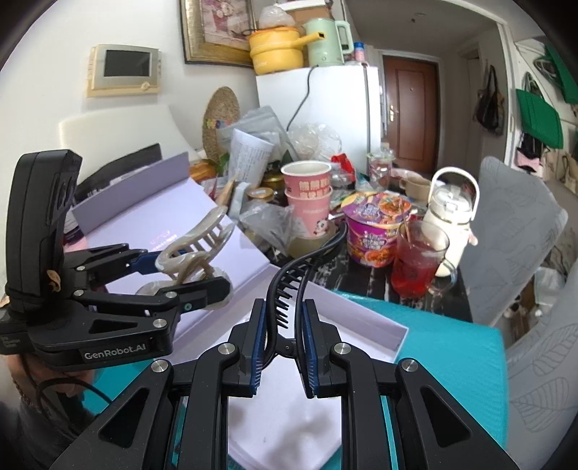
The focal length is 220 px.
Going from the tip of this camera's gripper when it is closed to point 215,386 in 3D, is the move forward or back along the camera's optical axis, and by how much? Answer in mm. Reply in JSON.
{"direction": "back", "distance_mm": 72}

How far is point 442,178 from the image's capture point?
8.771 feet

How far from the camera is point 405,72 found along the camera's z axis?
87.76 inches

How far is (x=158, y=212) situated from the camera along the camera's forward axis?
0.32 metres

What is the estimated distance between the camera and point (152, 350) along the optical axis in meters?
0.09

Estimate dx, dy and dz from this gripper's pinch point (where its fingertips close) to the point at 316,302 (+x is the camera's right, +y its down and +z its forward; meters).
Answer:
(0.045, 0.041, 0.175)

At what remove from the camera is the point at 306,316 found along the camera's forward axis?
0.10 m

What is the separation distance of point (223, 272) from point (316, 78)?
33.73 inches

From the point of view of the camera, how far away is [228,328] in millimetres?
307

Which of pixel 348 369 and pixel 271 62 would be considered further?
pixel 271 62

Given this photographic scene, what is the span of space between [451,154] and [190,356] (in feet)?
11.52

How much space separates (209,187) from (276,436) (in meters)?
0.42

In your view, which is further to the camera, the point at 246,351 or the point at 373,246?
the point at 373,246

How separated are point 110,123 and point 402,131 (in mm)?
3712

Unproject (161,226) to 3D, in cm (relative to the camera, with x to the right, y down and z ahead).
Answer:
(-18.9, -3.2, 30.6)

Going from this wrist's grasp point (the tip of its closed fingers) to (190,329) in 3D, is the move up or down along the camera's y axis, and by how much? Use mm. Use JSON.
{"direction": "down", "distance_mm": 68}

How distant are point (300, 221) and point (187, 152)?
23.7 centimetres

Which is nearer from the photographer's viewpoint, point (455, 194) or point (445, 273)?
point (455, 194)

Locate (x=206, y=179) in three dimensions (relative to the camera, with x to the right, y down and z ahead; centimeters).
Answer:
(-20.7, -17.9, 54.9)

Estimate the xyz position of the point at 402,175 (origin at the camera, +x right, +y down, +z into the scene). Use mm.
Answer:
(423, -252, 682)

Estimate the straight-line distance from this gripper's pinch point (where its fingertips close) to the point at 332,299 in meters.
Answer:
0.17

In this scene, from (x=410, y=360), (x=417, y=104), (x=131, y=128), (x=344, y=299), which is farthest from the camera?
(x=417, y=104)

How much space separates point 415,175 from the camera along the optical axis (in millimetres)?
663

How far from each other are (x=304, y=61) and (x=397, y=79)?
294.5cm

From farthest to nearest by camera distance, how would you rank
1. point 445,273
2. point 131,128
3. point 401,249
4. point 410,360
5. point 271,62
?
point 271,62 > point 131,128 > point 445,273 > point 401,249 > point 410,360

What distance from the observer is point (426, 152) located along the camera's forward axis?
9.249ft

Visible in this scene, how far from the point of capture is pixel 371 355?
247mm
